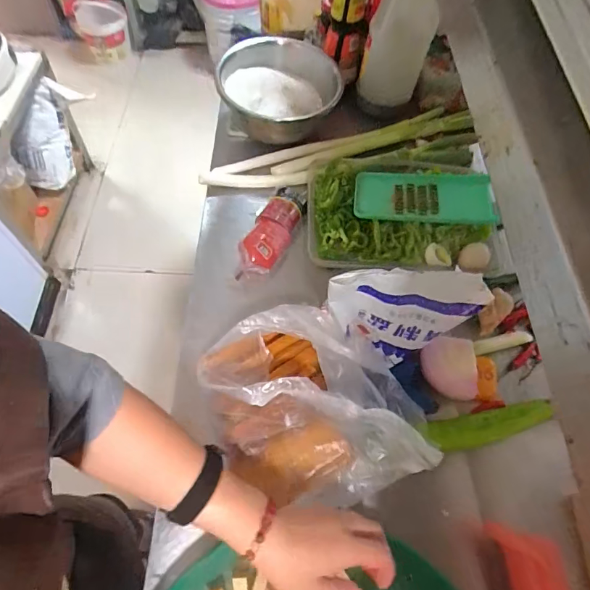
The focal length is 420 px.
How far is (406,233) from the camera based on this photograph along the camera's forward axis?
2.398 feet

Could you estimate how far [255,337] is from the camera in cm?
54.6

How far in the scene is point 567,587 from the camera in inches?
18.36

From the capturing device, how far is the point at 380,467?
0.486m

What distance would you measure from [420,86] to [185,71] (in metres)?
1.688

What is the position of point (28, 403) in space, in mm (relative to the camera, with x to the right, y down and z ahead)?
(-162, 65, 245)

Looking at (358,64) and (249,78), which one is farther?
(358,64)

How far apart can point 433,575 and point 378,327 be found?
0.270 m

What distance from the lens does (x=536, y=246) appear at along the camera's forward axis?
0.221m

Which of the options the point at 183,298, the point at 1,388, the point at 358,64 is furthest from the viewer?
the point at 183,298

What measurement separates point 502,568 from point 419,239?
1.531 feet

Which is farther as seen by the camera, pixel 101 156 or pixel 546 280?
pixel 101 156

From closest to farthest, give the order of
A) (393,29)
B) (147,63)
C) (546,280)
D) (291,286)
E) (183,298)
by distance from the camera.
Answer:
(546,280) < (291,286) < (393,29) < (183,298) < (147,63)

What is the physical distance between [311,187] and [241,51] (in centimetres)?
36.7

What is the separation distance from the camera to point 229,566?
1.517 ft

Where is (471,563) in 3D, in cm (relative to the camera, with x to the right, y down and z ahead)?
(20.6, 31.6, 51.8)

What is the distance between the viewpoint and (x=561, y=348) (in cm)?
20.3

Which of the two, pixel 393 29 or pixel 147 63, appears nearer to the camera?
pixel 393 29

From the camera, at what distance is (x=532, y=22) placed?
0.288 m

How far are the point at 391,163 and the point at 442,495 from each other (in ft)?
1.923

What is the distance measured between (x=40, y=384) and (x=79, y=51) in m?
2.622

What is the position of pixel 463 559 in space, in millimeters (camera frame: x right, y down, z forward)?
(199, 315, 522)

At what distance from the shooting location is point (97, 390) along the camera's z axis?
32.8cm
